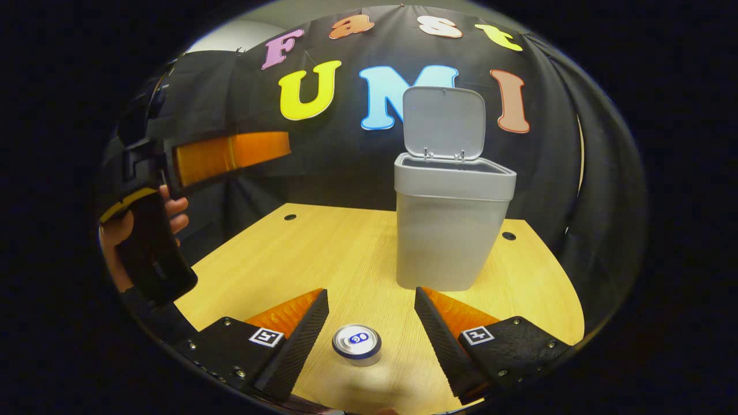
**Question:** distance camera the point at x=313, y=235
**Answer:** I'd estimate 56.4 cm.

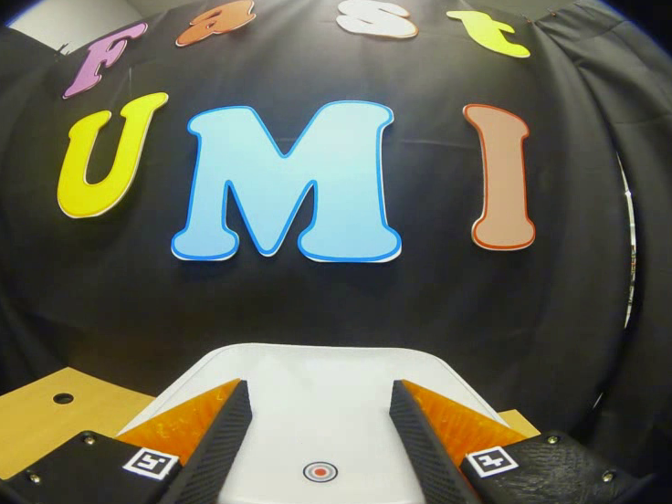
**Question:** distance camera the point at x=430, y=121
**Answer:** I'd estimate 42.4 cm.

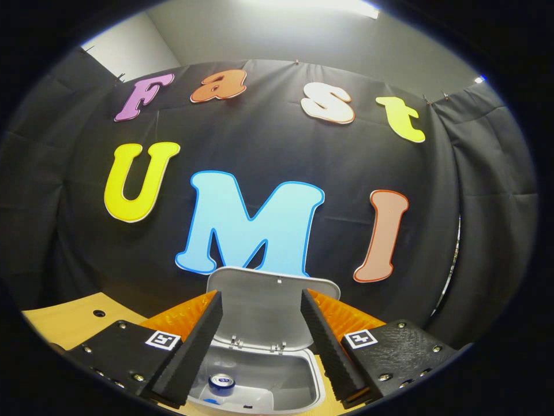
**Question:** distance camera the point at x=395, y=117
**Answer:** I'd estimate 49.5 cm.

